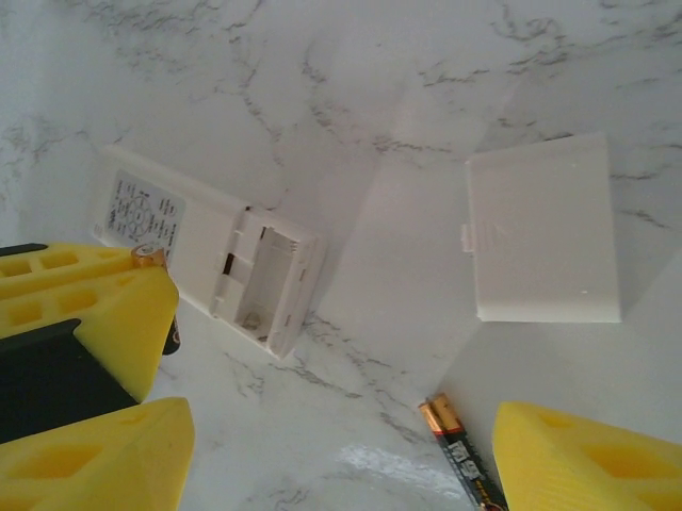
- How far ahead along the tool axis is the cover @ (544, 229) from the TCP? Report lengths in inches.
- 2 inches.
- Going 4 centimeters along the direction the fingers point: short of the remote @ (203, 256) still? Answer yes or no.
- Yes
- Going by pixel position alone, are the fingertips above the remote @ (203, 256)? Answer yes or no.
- No.
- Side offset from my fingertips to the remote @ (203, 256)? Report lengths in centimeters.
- Should be 6 centimeters to the left.
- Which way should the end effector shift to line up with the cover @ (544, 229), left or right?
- Right, judging by the image.
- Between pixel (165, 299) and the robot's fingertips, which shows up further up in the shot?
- In the shot, pixel (165, 299) appears further up.
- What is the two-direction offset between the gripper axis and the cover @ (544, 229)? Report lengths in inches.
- It's 2 inches to the right and 1 inch up.
